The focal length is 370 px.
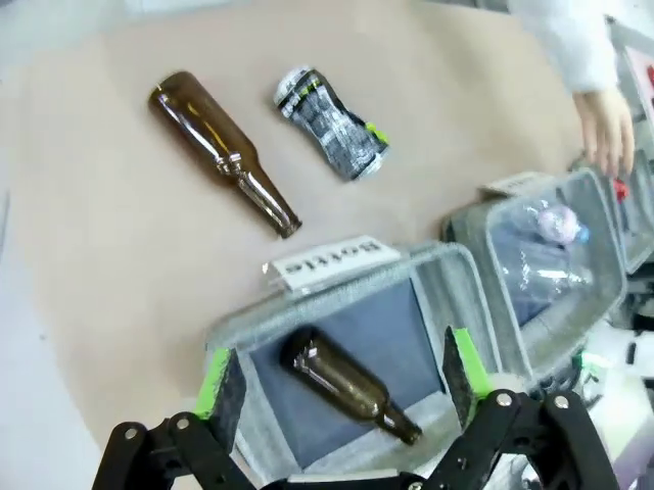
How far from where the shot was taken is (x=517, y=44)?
556 mm

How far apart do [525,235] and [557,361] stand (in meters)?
0.180

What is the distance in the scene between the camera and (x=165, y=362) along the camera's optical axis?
0.330 m

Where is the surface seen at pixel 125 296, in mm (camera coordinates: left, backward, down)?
(194, -318, 44)

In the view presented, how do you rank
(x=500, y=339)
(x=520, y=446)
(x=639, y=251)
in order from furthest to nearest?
(x=639, y=251) > (x=500, y=339) > (x=520, y=446)

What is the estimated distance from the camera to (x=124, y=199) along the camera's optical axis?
32.1cm

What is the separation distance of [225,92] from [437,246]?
0.276m

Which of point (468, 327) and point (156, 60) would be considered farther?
point (468, 327)

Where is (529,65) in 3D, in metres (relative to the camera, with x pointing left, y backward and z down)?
(-0.380, -0.564, -0.347)

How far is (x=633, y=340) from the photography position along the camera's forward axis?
2.138ft

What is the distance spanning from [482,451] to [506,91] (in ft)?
1.989

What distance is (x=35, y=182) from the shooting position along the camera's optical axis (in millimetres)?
284

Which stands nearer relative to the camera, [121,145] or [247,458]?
[247,458]

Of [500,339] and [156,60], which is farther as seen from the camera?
[500,339]

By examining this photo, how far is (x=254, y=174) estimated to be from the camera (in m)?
0.330

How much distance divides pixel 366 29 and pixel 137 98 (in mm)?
303

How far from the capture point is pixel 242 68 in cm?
36.9

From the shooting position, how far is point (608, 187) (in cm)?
50.8

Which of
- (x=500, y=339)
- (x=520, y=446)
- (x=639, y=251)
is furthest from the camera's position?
(x=639, y=251)

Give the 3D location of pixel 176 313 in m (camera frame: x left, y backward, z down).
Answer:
(0.147, -0.337, 0.062)

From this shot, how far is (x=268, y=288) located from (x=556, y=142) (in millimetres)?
572

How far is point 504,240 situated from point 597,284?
0.236 metres

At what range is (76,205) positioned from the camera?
0.302 meters
